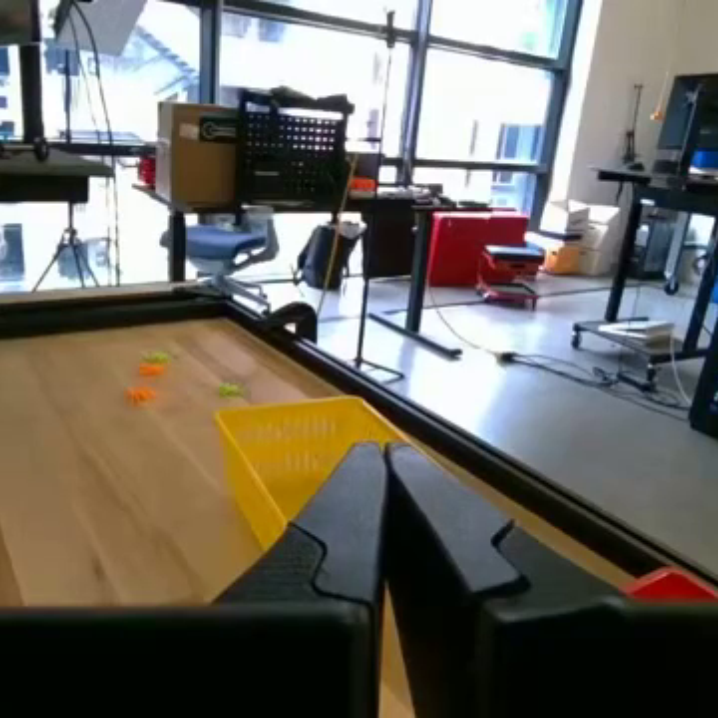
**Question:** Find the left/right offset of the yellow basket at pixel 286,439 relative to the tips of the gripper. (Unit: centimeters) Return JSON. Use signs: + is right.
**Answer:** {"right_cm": -4.1}

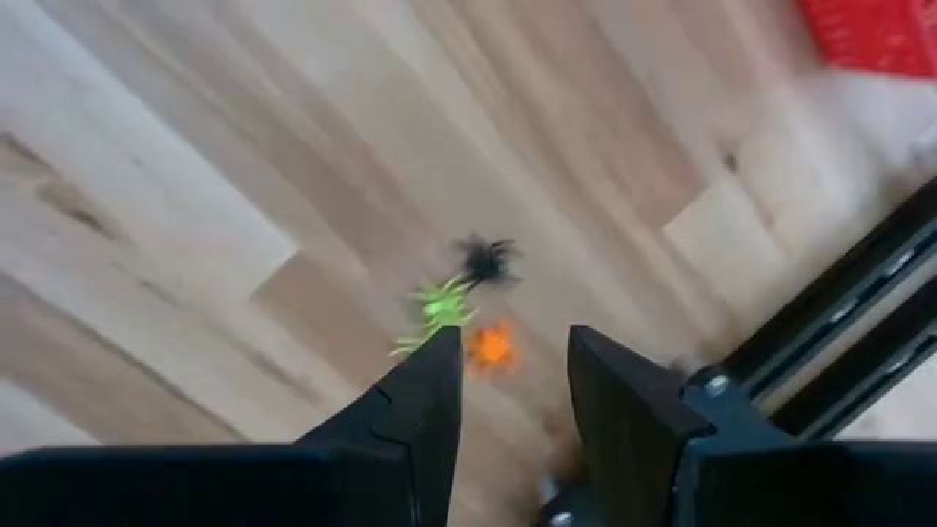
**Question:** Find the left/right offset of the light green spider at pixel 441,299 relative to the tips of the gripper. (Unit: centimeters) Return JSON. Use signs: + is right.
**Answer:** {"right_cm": -2.9}

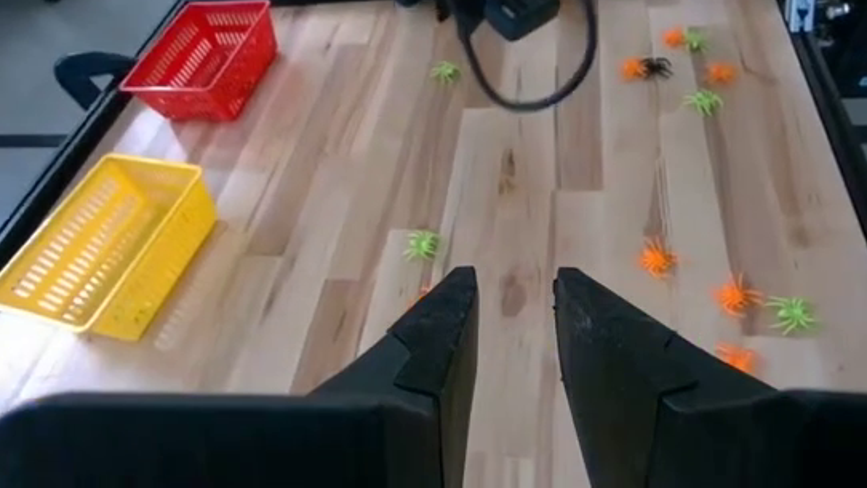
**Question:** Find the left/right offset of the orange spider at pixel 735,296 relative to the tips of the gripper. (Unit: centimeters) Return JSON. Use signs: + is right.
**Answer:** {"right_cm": 17.2}

